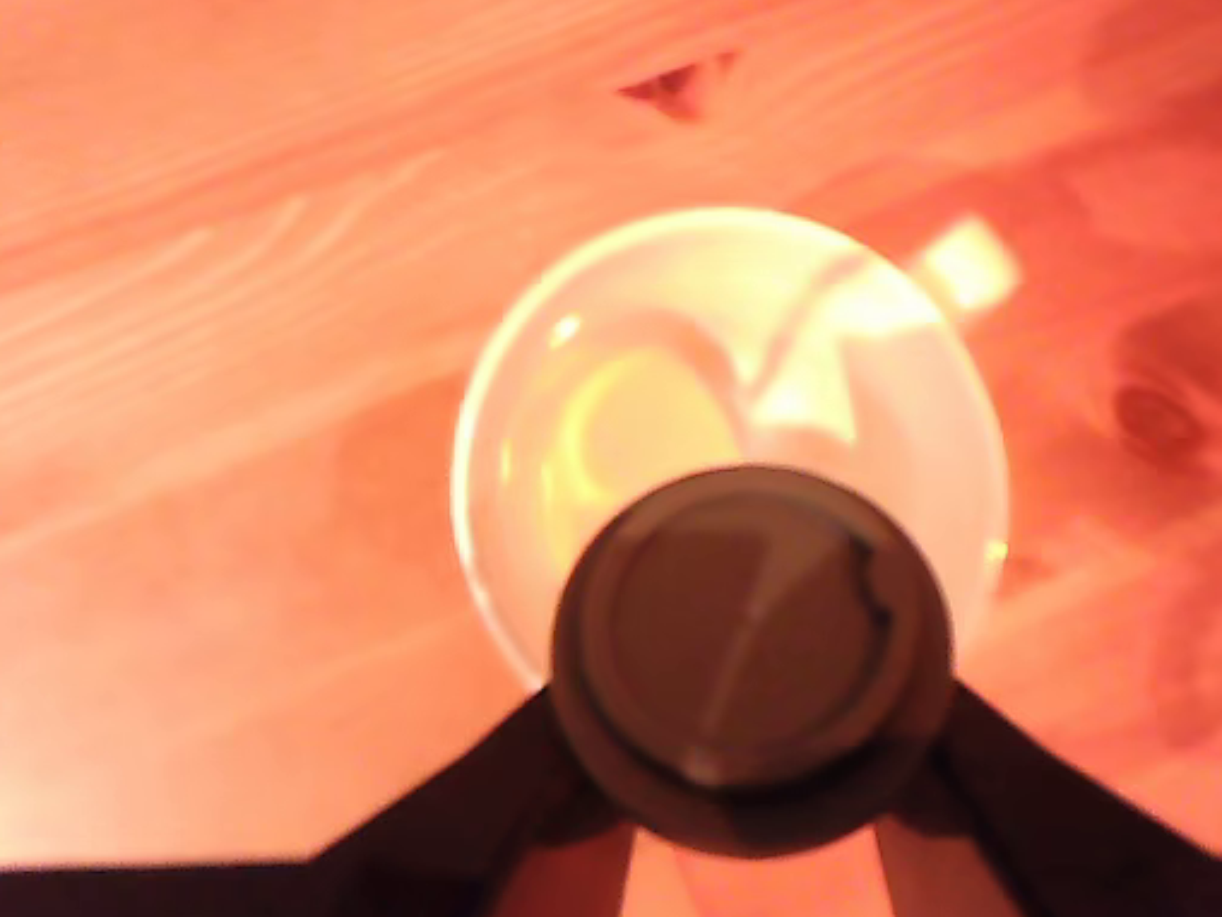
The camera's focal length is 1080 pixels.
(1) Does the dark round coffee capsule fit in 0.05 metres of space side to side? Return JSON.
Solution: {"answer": true}
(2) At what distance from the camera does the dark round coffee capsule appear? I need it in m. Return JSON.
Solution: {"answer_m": 0.096}
